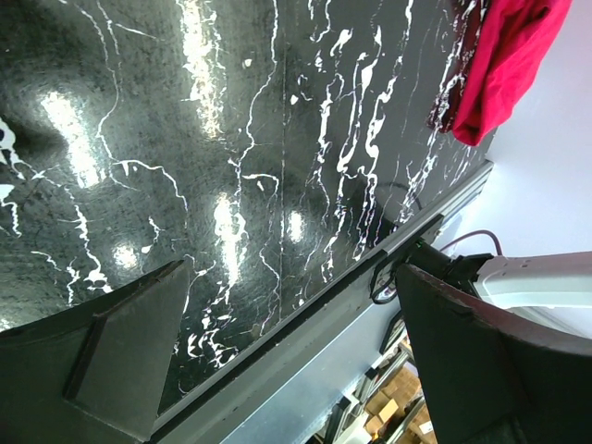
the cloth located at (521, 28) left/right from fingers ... Right 0.239 metres
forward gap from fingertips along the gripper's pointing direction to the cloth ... 0.327 metres
